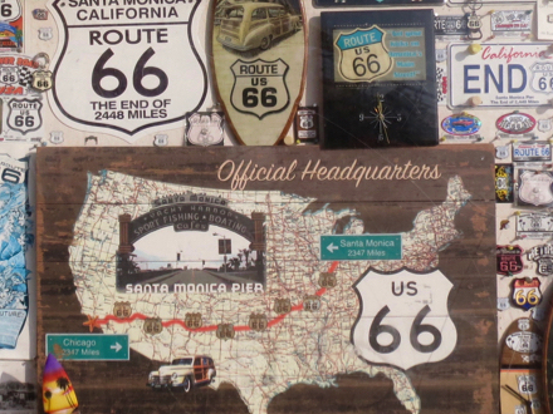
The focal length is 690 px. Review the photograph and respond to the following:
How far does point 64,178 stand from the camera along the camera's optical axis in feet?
6.89

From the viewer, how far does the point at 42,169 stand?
2090 millimetres

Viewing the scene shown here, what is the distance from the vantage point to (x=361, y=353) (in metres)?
2.23

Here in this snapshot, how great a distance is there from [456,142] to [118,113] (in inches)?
42.2

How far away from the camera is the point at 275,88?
2.18 m

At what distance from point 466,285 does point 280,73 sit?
88 cm

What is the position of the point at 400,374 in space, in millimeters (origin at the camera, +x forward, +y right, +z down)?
(2247, 377, 524)

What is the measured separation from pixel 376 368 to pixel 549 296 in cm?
60

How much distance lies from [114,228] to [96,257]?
4.3 inches

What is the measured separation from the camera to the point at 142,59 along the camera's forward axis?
2156mm

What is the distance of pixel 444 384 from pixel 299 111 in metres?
0.97

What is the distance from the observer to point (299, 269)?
2.20 m

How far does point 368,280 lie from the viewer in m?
2.22

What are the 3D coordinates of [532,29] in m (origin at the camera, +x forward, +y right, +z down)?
(2.28, 0.79, -0.56)

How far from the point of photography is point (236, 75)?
85.5 inches

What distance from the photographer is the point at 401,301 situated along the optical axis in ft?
7.32

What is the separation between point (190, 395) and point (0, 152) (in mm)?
977

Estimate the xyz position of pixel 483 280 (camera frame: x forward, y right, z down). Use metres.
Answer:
(2.26, 0.63, 0.23)
